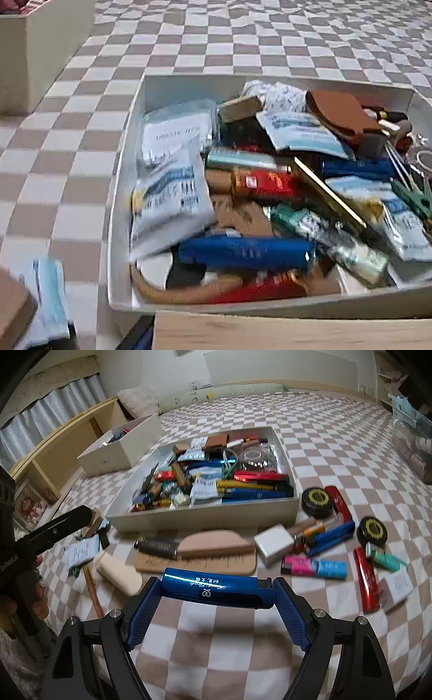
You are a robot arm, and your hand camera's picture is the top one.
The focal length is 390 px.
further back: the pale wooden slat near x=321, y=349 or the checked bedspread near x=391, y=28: The checked bedspread
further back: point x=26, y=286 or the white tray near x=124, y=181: The white tray near x=124, y=181
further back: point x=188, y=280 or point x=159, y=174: Point x=159, y=174
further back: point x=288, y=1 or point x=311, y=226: Point x=288, y=1
